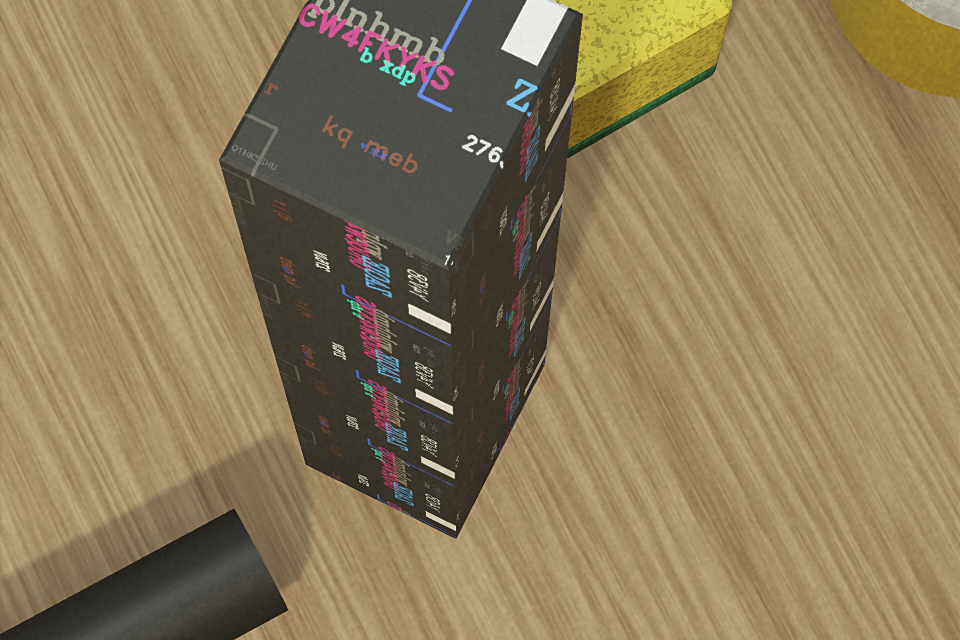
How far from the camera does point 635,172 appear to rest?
0.601 meters

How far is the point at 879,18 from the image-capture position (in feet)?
1.919

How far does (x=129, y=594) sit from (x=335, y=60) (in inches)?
7.80

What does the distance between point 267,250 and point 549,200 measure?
59 millimetres

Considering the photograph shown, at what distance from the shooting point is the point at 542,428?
585mm

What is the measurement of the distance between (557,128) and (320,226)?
50 millimetres

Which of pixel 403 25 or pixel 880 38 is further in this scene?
pixel 880 38

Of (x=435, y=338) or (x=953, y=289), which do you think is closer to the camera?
(x=435, y=338)

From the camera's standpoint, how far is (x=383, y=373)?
45.9 centimetres

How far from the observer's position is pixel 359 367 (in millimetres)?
464

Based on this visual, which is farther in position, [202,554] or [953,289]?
[953,289]

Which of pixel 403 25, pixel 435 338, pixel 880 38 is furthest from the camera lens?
pixel 880 38

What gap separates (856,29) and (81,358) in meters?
0.189

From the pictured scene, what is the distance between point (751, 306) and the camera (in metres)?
0.592

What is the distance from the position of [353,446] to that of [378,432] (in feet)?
0.087

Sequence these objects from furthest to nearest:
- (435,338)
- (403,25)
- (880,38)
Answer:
(880,38)
(435,338)
(403,25)

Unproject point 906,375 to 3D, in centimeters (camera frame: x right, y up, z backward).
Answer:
(9.4, -1.2, -58.8)

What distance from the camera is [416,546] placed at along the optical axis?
578 millimetres

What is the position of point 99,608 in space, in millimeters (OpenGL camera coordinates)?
(-79, -60, -550)

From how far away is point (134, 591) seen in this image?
550 millimetres

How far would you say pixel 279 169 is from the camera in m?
0.379

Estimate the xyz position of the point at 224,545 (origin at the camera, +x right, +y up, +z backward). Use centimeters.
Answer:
(-5.3, -4.7, -55.3)

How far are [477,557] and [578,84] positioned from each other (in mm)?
105
